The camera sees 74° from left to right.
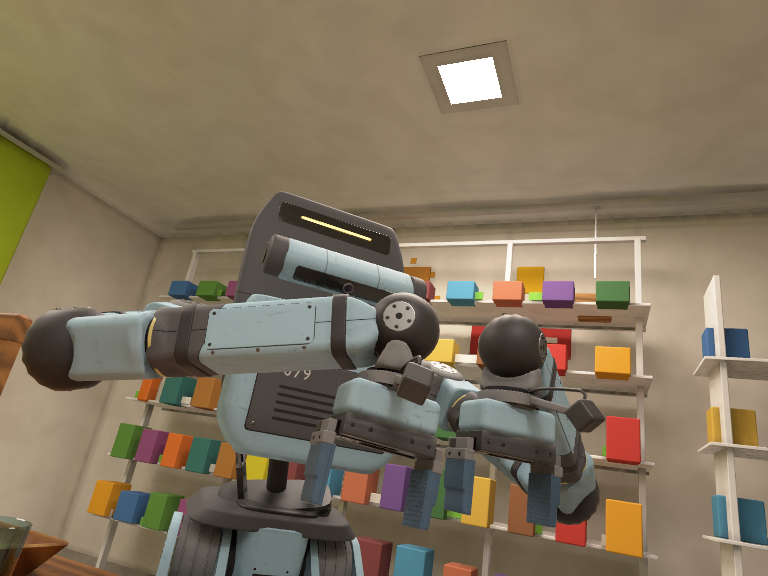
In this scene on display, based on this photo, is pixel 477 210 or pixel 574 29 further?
pixel 477 210

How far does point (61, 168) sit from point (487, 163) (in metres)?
3.44

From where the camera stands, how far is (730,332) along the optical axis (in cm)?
255.2

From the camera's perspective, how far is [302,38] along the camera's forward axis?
2.61m

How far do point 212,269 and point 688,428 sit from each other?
4.16 m

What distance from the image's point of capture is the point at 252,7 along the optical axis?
8.137ft

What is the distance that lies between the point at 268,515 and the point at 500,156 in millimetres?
2745

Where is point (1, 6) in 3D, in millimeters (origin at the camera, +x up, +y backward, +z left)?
(1501, -2728, 2040)

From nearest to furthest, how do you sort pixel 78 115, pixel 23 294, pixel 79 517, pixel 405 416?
pixel 405 416
pixel 78 115
pixel 23 294
pixel 79 517

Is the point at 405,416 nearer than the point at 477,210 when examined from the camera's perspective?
Yes

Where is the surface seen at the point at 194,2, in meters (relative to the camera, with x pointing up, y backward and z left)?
(1.399, -2.506, 0.929)

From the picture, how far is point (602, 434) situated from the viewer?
10.611 feet

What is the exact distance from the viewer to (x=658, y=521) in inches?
116.49

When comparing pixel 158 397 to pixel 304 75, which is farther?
pixel 158 397

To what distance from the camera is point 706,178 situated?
3.15 m

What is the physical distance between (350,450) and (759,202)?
11.424 ft

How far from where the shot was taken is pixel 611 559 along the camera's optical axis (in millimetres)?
2972

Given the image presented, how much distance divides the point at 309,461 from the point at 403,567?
2696mm

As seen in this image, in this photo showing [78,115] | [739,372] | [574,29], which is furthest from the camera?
[78,115]

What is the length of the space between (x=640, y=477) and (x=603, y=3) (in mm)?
2357

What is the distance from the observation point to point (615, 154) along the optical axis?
3075 millimetres

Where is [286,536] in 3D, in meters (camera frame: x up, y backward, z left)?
(-0.517, -1.063, 0.203)

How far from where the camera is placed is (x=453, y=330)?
3867mm
